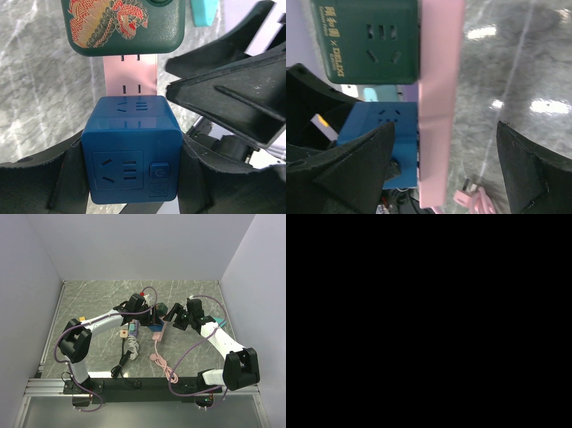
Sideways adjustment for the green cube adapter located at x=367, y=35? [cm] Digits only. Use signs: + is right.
-4.2
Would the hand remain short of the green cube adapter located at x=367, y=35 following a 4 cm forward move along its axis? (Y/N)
N.
